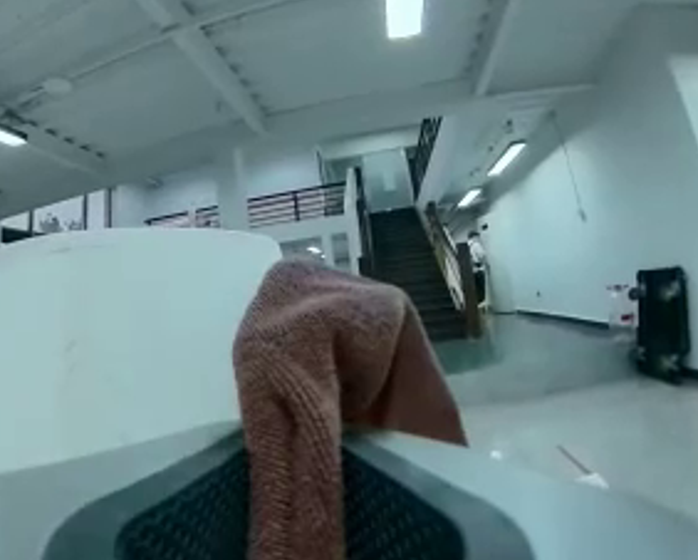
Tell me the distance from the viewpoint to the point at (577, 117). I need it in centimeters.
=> 348.6 centimeters.
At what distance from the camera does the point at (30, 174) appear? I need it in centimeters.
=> 338.1 centimeters.
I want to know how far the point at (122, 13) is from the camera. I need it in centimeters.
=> 169.2 centimeters.
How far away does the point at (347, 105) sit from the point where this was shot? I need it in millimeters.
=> 3288 millimeters.
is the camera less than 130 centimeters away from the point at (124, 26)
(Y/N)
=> N.
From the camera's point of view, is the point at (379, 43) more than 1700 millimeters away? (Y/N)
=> Y.
